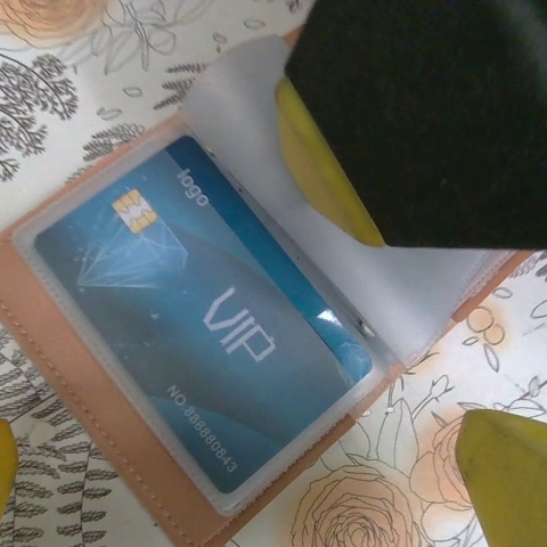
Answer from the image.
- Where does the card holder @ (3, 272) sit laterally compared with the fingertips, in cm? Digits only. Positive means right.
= -6.5
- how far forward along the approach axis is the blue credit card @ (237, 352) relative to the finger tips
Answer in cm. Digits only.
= 3.0
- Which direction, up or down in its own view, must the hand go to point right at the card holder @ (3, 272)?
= up
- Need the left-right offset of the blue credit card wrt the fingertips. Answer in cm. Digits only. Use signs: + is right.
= +0.1
